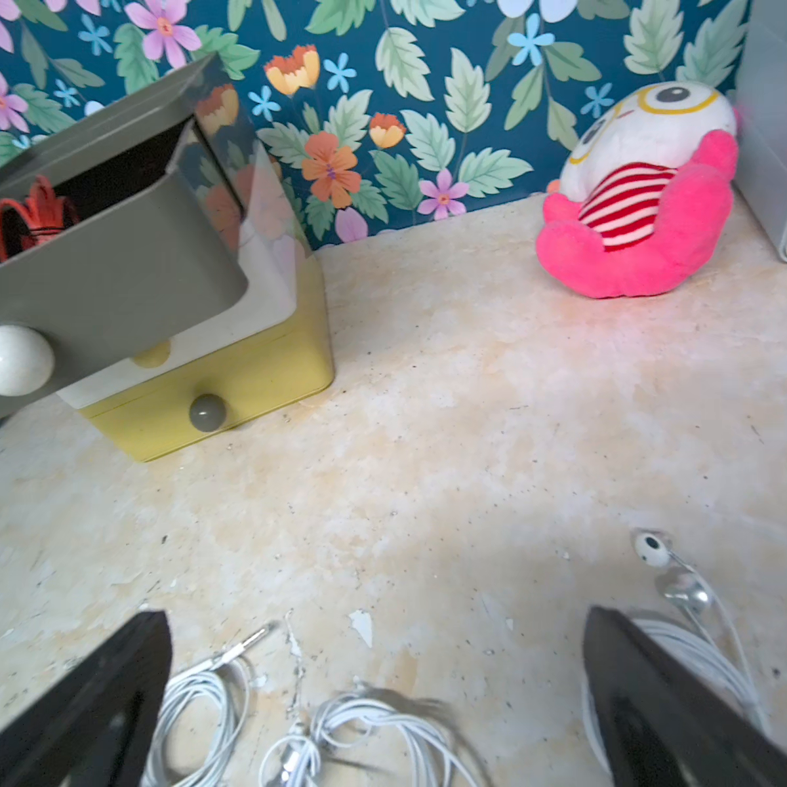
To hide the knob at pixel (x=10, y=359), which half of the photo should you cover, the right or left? left
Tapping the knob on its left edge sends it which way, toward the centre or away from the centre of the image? toward the centre
